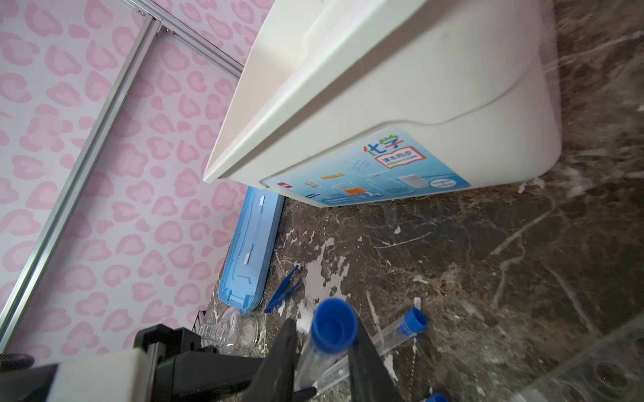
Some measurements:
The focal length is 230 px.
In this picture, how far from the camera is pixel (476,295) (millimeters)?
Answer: 165 mm
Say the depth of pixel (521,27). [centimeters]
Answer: 7.6 cm
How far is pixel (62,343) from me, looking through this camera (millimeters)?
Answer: 576 mm
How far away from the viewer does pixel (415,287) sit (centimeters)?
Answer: 20.2 cm
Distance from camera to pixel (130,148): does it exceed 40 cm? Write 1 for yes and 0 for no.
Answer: 1
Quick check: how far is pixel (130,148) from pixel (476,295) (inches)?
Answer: 32.1 in
